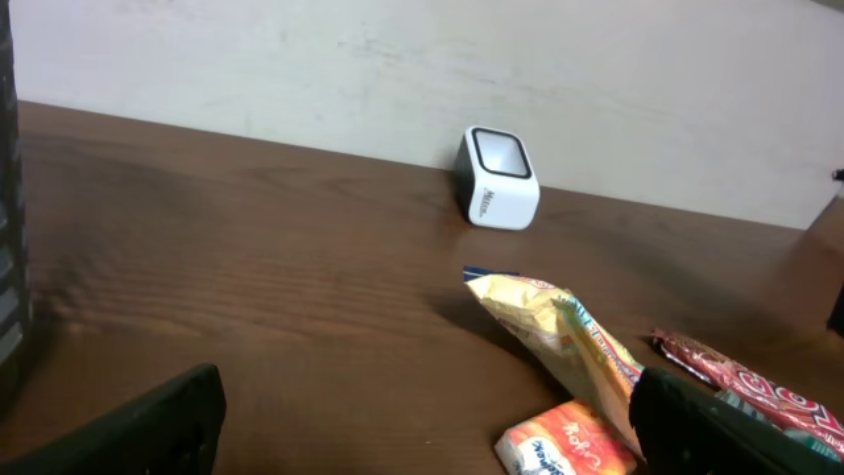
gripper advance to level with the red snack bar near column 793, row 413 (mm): 187
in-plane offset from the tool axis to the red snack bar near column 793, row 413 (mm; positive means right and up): 312, -219
